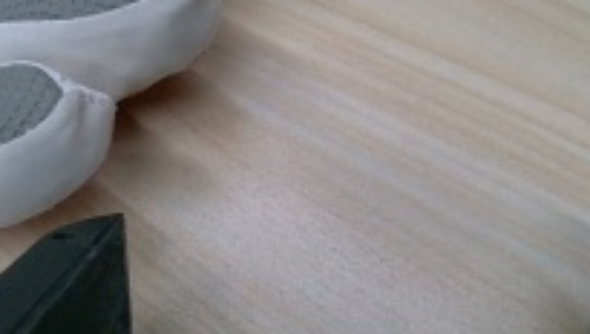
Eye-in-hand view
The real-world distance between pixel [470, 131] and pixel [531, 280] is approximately 3.3 cm.
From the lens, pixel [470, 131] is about 12.7 cm away.
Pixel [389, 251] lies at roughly 11.3 cm from the camera.
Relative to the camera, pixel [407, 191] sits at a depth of 12.0 cm.
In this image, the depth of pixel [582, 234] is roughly 11.5 cm.
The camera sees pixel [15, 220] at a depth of 10.0 cm.
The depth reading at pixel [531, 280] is 11.0 cm.
